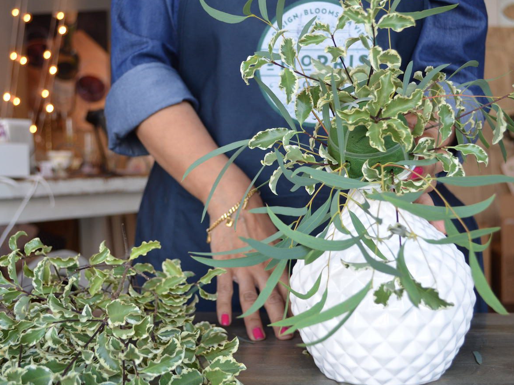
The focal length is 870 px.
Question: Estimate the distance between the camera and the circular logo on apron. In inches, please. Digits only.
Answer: 39.3

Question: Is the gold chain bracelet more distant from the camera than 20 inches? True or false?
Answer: True

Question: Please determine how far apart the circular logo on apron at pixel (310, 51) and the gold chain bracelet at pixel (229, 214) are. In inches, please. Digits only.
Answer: 9.9

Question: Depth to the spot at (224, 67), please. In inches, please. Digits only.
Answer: 40.4

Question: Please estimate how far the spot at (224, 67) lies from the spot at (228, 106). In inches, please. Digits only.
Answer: 1.8

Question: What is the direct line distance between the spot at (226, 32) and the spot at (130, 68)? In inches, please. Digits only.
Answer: 4.7

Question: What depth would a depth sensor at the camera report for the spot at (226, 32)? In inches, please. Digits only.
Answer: 40.0

